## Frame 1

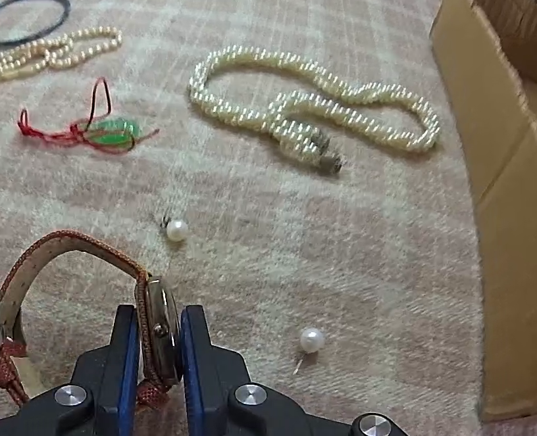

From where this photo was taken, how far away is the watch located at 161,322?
103 mm.
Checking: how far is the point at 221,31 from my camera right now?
227 mm.
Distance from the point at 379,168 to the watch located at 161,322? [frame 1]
130 mm.
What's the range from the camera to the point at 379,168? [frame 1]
190 mm.
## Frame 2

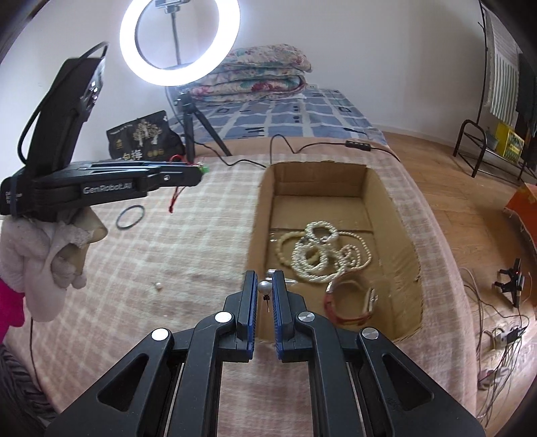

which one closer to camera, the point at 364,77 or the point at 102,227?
The point at 102,227.
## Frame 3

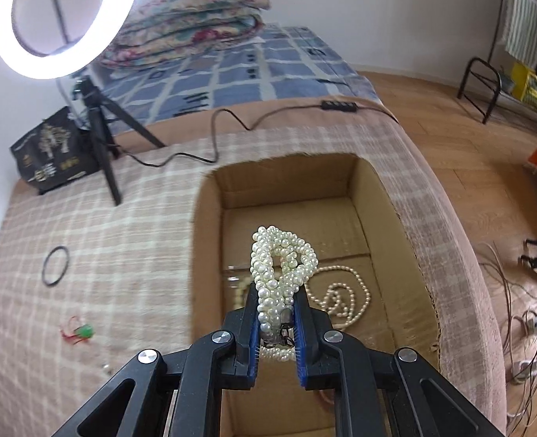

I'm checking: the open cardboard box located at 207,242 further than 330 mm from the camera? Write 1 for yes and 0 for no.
0
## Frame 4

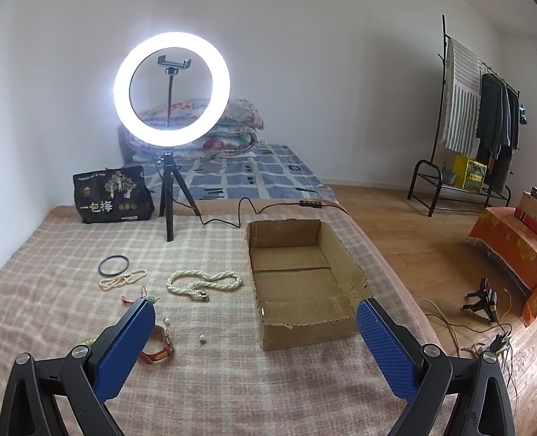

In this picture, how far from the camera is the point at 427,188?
1944 mm.
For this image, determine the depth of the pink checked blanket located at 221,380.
245 mm.
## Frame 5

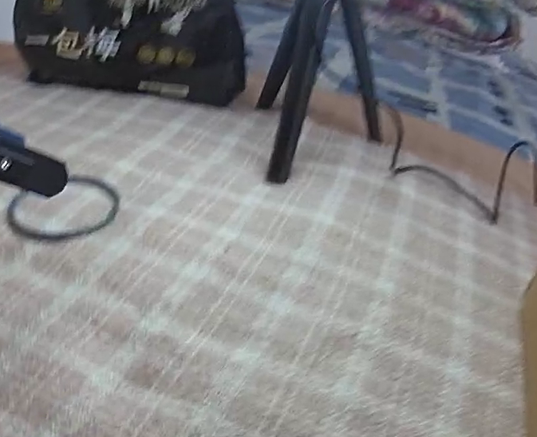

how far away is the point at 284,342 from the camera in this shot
222 mm.
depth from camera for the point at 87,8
429 mm.
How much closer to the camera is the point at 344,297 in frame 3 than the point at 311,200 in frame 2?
120 mm.
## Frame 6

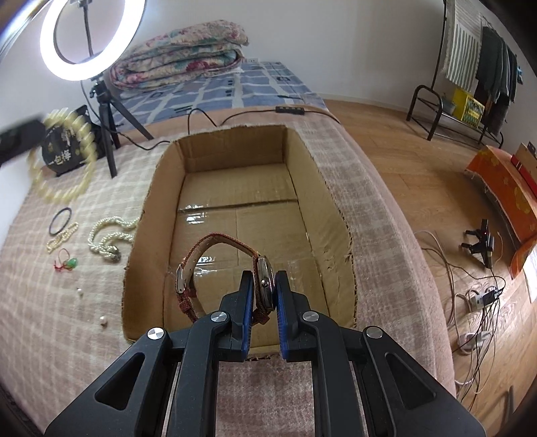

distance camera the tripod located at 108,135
291 mm.
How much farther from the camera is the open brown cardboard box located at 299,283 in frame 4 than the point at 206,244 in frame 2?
121 mm.
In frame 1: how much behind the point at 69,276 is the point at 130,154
33 mm.
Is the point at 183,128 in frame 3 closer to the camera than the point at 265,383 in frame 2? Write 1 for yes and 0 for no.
0
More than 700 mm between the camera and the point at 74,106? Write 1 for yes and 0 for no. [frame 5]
0
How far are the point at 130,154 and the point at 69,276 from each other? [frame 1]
62 mm.
